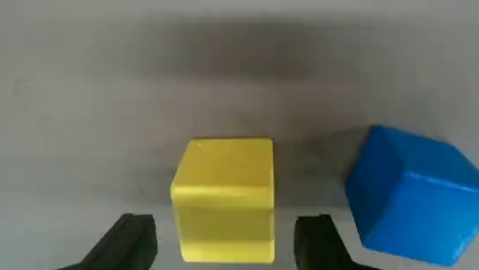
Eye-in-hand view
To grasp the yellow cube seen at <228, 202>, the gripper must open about 5cm.
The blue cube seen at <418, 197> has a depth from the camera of 15cm.
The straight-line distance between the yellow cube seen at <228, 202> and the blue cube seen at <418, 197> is 9cm.
